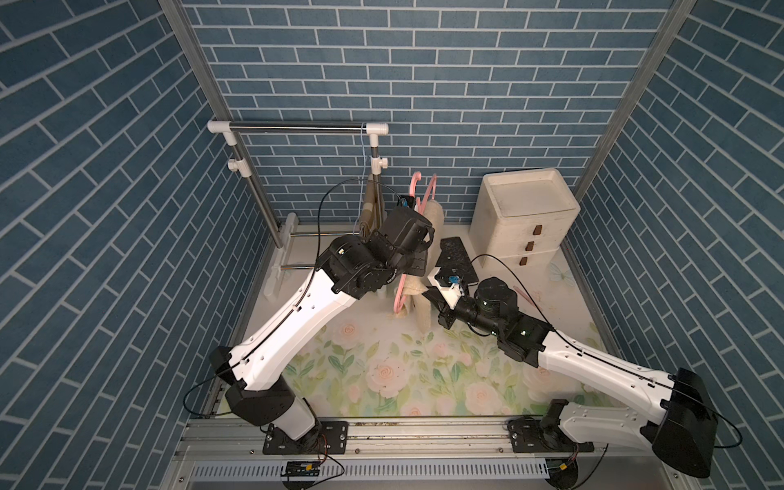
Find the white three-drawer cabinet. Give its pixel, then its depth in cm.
(520, 219), 90.9 cm
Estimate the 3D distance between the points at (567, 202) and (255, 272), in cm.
112.3
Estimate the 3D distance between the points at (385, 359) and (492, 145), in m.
0.763
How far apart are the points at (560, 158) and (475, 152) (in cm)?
30.3
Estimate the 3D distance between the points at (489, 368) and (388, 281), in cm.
55.6
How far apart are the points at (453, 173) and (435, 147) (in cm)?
12.8
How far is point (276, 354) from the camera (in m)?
0.397
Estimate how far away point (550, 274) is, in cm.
109.0
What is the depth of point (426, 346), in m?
0.909
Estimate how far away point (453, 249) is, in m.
1.124
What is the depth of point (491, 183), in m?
1.004
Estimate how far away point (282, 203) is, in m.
1.176
